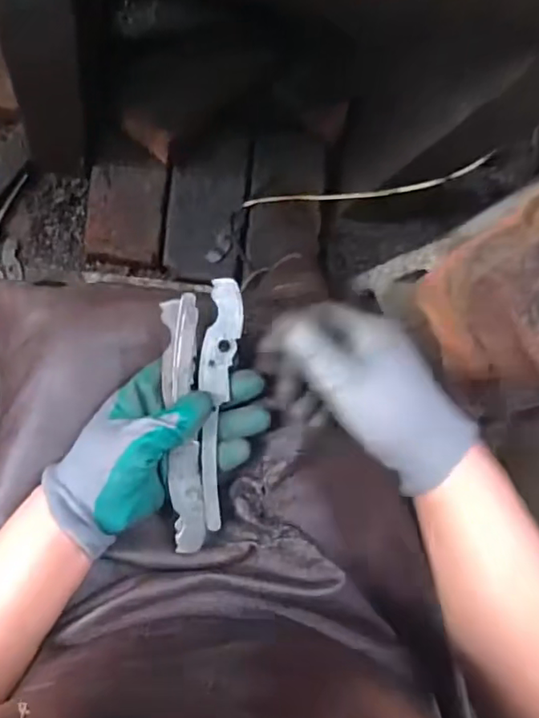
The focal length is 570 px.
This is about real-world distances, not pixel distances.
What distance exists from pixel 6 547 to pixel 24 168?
0.67m

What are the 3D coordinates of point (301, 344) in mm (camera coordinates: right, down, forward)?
(16, -7, 341)

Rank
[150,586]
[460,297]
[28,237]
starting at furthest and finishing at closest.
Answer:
[28,237], [460,297], [150,586]

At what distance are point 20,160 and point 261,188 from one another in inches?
14.31

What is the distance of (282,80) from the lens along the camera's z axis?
0.95 m

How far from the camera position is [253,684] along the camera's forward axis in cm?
24.5

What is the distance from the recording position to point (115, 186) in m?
0.84

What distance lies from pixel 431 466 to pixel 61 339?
26.6 centimetres

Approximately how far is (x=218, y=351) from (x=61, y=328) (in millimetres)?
122

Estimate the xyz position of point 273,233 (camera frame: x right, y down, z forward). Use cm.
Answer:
(-0.2, -18.5, 89.9)

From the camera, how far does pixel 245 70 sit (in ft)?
3.03

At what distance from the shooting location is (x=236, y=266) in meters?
0.88

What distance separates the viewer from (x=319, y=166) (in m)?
0.95

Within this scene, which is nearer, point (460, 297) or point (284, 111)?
point (460, 297)

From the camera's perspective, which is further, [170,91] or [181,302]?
[170,91]

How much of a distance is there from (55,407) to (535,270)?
397 mm

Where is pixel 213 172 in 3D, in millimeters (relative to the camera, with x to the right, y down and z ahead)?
(-90, -274, 879)

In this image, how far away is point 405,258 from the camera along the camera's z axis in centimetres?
66.4

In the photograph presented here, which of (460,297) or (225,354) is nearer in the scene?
(225,354)

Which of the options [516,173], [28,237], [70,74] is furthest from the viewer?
[516,173]

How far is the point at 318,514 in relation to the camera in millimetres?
422

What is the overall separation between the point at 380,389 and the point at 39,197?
2.284 ft

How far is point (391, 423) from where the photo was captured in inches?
13.81
